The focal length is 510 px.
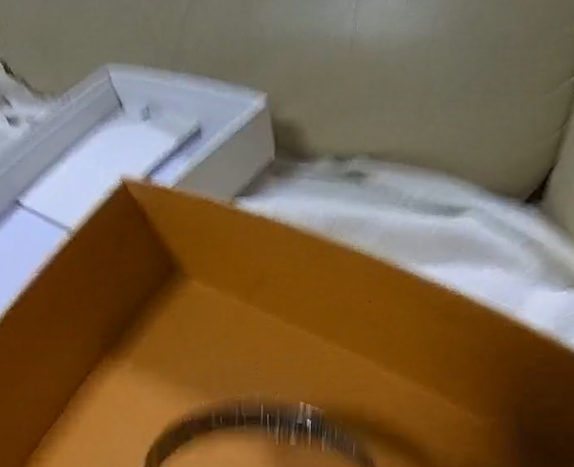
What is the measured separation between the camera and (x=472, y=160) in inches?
10.76

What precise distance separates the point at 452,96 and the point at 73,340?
0.227 meters

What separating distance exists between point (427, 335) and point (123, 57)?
307mm

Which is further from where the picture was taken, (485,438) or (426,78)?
(426,78)

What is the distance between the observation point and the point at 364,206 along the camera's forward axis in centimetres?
26.5

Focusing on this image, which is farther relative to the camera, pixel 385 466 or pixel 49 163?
pixel 49 163

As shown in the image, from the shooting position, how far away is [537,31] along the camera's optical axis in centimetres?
24.1

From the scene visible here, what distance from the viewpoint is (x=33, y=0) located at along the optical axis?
0.410m

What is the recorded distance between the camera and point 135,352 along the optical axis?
8.24 inches

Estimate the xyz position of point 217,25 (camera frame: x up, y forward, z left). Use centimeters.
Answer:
(13.9, 31.1, 4.2)

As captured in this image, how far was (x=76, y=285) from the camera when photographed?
18.7 centimetres

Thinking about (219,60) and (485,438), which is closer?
(485,438)

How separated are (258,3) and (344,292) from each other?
0.700 feet

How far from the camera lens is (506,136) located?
0.262 m

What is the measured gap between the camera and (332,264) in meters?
0.163

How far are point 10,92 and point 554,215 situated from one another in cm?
44.6

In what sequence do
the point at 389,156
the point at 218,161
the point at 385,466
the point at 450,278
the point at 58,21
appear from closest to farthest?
the point at 385,466, the point at 450,278, the point at 218,161, the point at 389,156, the point at 58,21

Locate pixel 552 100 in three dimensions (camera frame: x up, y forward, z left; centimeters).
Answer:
(8.2, 24.8, -14.4)

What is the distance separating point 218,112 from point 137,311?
13.2cm

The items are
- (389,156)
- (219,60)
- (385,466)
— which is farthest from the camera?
(219,60)

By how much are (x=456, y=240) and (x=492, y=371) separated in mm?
107

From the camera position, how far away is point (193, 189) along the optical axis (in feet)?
0.802

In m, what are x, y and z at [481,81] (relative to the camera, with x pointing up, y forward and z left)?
(0.089, 0.257, -0.105)
